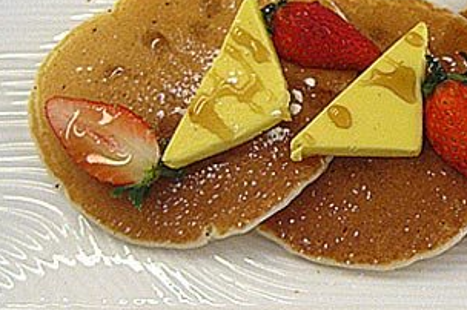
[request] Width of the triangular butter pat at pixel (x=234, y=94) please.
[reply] 0.039 m.
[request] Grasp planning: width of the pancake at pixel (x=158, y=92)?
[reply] 0.135 m.
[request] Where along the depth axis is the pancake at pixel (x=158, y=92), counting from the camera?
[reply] 0.536 m.
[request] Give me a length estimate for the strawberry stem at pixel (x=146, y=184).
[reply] 0.028 m.
